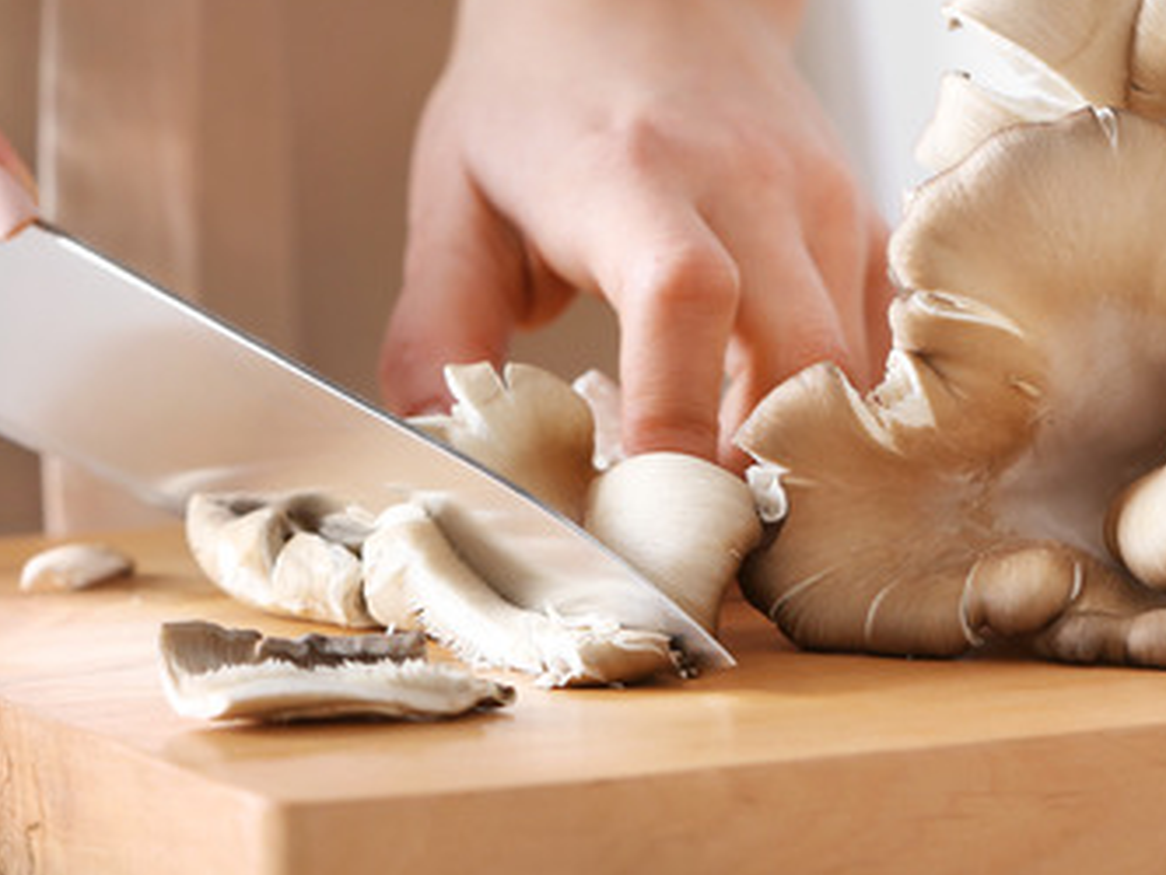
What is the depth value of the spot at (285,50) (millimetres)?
about 1185 mm

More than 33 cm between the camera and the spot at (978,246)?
yep

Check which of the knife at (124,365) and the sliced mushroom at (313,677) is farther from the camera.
the knife

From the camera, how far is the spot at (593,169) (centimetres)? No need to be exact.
about 97 cm

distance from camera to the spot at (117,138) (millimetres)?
about 1126 mm

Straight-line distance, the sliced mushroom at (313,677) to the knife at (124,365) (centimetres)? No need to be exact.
about 20 cm

